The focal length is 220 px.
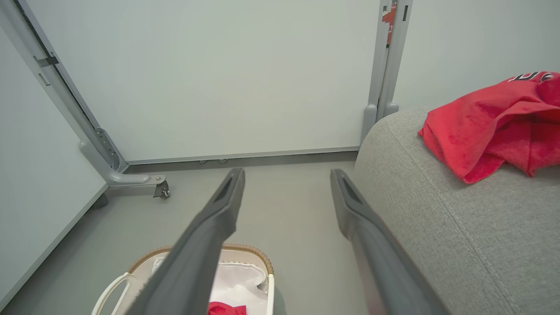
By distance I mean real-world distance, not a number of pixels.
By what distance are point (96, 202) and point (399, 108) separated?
1108 mm

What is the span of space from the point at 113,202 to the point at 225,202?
3.111 ft

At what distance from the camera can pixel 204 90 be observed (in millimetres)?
680

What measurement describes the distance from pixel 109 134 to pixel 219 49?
1.799 feet

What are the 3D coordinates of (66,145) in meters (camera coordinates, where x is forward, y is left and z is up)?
(0.620, 0.638, 0.033)

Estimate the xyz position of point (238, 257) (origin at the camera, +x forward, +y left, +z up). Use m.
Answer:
(0.438, 0.084, -0.207)

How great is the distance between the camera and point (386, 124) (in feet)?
1.372

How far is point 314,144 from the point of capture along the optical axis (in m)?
0.782

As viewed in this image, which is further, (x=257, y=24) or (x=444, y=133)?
(x=257, y=24)

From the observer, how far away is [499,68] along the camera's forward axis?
0.595 m

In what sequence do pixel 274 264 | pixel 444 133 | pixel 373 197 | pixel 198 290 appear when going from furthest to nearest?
pixel 274 264
pixel 373 197
pixel 444 133
pixel 198 290

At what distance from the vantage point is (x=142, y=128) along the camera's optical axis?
771 millimetres

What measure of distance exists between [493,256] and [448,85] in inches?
24.71

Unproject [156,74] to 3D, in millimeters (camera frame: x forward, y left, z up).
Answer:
(655, 379, 254)

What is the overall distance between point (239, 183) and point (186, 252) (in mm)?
40

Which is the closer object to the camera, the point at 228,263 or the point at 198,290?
the point at 198,290

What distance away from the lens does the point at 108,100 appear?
711 mm

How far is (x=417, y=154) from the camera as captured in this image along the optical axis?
320 mm

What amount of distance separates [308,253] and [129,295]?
397mm

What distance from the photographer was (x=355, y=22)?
0.560 meters

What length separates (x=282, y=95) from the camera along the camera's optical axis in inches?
26.81

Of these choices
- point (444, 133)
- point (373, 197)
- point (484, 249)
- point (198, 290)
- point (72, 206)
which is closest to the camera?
point (198, 290)

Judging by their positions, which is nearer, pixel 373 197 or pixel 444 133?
pixel 444 133
